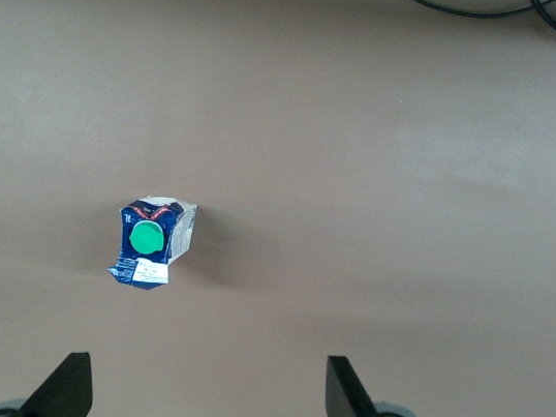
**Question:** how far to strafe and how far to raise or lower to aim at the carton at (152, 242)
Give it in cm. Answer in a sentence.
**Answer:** In its own frame, the gripper should go toward the carton by 7.4 cm left and 0.9 cm up.

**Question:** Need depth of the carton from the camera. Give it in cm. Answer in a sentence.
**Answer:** The image puts the carton at a depth of 40.1 cm.

